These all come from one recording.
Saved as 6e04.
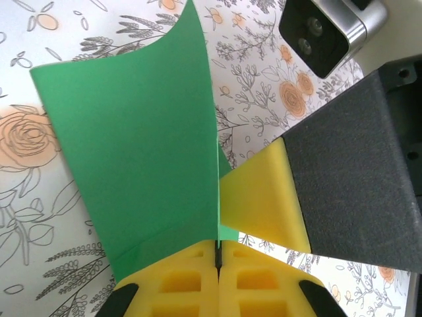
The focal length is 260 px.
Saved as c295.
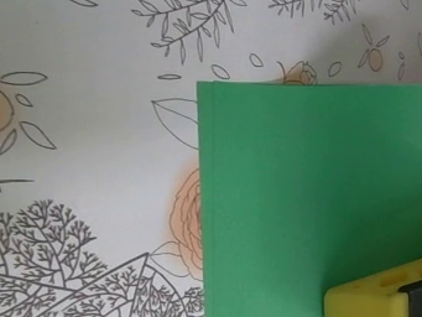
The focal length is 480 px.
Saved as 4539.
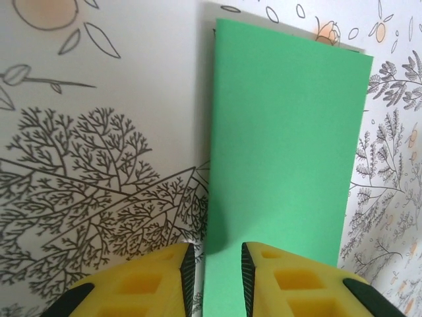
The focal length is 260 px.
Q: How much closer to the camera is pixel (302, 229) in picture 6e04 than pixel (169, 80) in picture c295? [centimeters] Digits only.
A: 7.2
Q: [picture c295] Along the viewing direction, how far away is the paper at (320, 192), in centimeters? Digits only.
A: 16.4
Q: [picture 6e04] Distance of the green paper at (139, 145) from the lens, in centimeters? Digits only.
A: 13.6
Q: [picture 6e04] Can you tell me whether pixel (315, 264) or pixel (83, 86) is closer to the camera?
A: pixel (83, 86)
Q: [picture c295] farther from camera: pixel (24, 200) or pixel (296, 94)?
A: pixel (296, 94)
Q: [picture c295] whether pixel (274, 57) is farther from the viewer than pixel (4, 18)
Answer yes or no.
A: Yes.
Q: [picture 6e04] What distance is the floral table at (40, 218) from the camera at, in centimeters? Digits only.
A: 10.8
